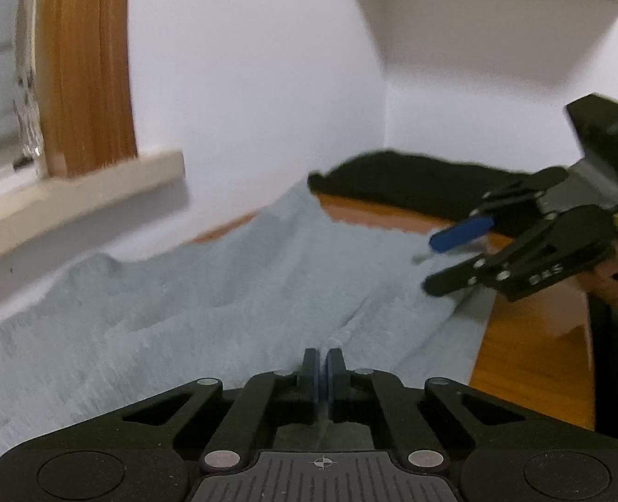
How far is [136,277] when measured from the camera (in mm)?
286

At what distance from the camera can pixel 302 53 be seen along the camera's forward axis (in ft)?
1.492

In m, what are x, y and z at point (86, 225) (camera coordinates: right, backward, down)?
(-0.210, -0.281, -0.027)

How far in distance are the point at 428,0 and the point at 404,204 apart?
450 mm

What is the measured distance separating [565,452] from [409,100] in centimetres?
70.3

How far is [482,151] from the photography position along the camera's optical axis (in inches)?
23.84

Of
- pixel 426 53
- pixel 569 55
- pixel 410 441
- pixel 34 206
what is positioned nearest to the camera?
pixel 410 441

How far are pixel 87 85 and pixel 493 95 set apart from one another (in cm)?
64.3

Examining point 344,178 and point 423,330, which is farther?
point 344,178

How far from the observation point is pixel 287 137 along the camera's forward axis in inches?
18.90

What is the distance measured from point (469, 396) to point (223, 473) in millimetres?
62

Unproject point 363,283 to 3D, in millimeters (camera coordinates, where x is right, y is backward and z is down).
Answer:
(46, -294, 28)

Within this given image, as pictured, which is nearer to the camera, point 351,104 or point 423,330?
point 423,330

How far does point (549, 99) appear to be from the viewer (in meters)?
0.491

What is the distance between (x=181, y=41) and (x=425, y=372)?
378 mm

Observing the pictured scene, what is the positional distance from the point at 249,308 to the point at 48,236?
19.9 cm

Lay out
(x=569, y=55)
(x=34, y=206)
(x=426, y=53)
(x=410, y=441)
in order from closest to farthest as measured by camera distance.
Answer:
(x=410, y=441) < (x=34, y=206) < (x=569, y=55) < (x=426, y=53)

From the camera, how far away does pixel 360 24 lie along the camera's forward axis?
1.766ft

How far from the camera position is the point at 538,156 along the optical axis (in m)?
0.545

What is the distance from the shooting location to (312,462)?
0.193 feet

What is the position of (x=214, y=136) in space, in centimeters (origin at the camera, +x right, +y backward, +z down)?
(-10.9, -38.2, -13.4)

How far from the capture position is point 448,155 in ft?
2.120

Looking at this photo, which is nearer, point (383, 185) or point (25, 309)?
point (25, 309)
